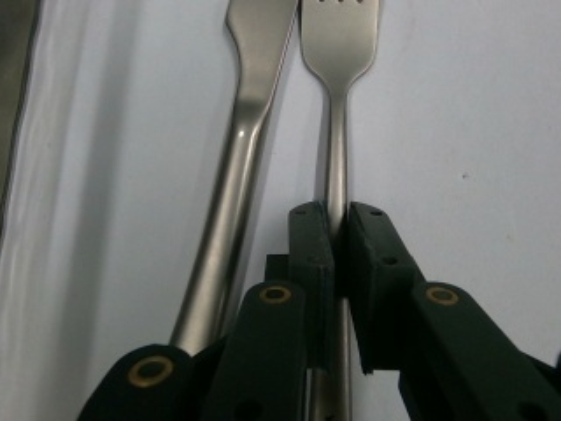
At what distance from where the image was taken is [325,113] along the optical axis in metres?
0.115

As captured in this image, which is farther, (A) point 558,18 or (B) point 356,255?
(A) point 558,18

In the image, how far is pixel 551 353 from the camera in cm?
10.5

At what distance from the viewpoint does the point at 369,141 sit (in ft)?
0.373

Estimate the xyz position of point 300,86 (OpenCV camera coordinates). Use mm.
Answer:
(6, -38, 117)

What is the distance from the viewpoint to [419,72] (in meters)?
0.115

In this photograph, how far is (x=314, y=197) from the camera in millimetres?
111

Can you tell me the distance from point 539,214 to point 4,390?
0.164 meters

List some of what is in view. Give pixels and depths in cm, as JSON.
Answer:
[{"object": "silver metal fork", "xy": [337, 106], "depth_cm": 11.4}]

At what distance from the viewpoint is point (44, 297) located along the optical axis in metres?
0.115

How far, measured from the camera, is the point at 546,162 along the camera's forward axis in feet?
0.361

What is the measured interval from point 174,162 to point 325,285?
0.218 ft

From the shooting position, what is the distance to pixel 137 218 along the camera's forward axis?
11.6 centimetres

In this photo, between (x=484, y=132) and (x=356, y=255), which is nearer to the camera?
(x=356, y=255)

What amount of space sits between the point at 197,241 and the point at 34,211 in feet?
0.165

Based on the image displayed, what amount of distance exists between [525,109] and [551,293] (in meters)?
0.056

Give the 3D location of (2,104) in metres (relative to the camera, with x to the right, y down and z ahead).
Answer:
(-0.079, -0.030, 0.112)
